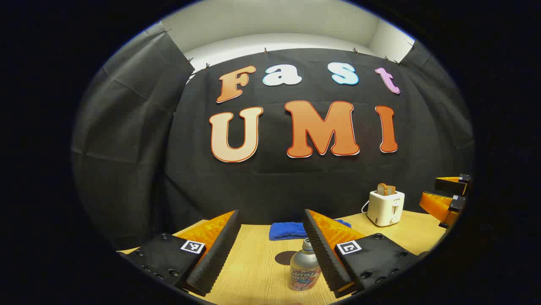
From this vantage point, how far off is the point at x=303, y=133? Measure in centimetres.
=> I'd estimate 58.7 cm.
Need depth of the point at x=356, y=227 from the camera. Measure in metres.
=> The camera is 0.421 m from the point at x=356, y=227.
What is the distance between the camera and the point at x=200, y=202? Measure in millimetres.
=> Approximately 621 mm.
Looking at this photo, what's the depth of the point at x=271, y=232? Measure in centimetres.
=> Close to 48.6 cm.
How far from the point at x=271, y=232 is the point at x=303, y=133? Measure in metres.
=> roughly 0.513 m
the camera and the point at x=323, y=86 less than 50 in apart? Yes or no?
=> Yes
